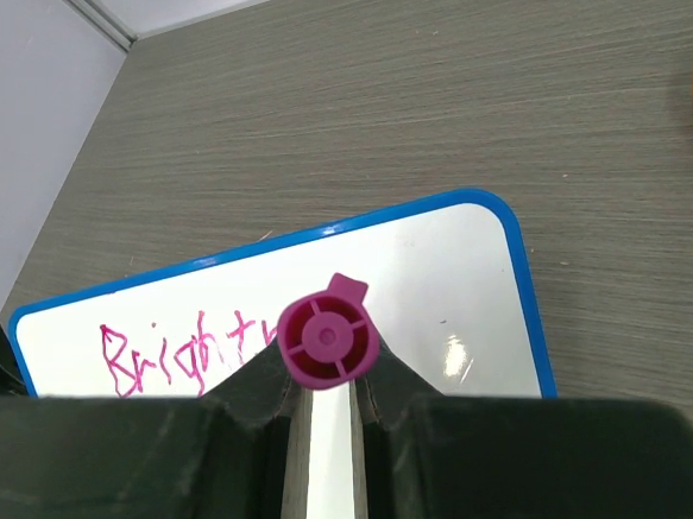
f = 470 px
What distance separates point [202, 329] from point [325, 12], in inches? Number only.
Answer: 16.7
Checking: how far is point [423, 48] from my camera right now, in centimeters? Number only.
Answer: 42.3
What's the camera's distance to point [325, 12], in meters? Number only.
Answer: 0.520
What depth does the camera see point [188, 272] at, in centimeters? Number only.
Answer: 23.5
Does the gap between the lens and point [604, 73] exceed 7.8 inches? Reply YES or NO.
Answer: YES
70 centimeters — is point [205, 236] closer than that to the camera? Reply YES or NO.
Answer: YES
